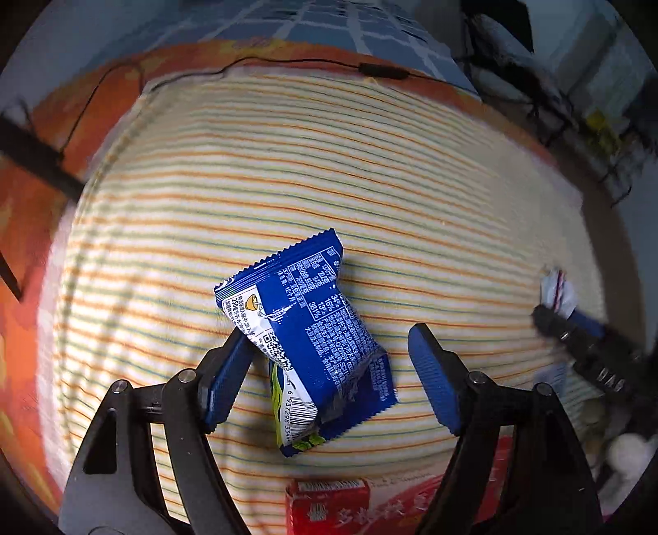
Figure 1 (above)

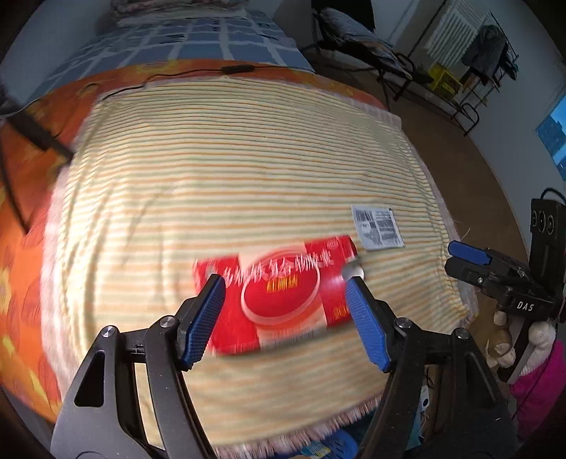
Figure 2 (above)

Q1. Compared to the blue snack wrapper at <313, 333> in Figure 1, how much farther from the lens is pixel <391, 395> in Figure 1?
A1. roughly 2.1 cm

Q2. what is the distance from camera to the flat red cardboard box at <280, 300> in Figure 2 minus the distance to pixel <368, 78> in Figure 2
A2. roughly -127.4 cm

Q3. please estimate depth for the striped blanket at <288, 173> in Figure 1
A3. roughly 14.5 cm

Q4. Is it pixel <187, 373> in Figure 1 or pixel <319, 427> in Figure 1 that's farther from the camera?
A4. pixel <319, 427> in Figure 1

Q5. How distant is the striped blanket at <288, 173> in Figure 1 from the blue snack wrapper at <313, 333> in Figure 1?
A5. roughly 9.8 cm

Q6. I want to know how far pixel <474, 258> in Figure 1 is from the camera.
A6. roughly 15.3 cm

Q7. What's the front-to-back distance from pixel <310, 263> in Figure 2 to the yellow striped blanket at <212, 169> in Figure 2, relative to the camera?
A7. roughly 3.6 cm

